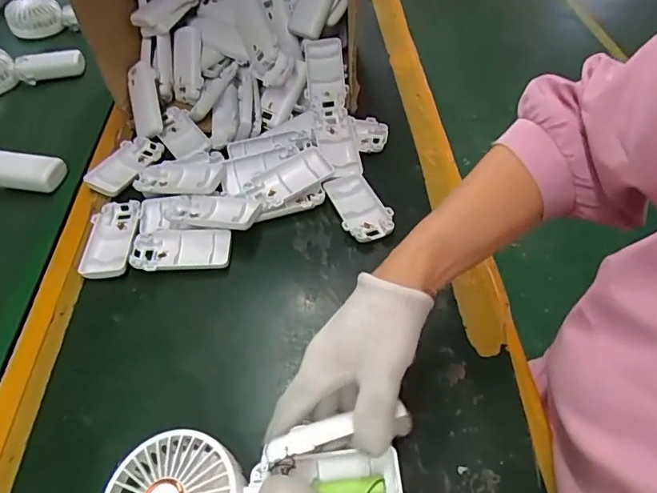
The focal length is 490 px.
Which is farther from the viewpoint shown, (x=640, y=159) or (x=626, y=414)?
(x=640, y=159)

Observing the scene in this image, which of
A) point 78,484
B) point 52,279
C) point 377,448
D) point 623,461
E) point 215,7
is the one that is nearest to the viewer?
point 623,461

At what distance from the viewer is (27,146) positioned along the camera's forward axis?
0.783 metres

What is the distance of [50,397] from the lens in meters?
0.395

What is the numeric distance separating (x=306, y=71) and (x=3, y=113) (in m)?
0.492

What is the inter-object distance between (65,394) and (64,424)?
2.6cm

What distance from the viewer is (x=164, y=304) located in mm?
454

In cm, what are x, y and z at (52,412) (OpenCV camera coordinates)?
(-21.7, 13.1, 38.7)

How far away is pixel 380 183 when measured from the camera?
1.763 ft

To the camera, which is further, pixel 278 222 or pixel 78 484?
pixel 278 222

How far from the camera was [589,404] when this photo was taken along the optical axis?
11.06 inches

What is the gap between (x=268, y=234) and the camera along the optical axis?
1.664ft

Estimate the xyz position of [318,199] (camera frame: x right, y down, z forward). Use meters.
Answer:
(-0.010, -0.050, 0.521)

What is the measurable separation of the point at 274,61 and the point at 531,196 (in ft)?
1.235

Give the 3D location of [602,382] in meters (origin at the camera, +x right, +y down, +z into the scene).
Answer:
(0.153, 0.076, 0.274)

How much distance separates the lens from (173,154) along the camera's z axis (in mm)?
595

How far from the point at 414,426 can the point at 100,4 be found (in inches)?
21.68

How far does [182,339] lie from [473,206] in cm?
26.8

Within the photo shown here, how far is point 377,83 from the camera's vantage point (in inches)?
25.37

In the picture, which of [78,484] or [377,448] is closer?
[377,448]

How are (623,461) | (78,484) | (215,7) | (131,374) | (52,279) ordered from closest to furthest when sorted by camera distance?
(623,461) < (78,484) < (131,374) < (52,279) < (215,7)

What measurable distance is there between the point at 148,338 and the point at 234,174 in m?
0.207

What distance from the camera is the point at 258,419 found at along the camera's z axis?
1.231 ft
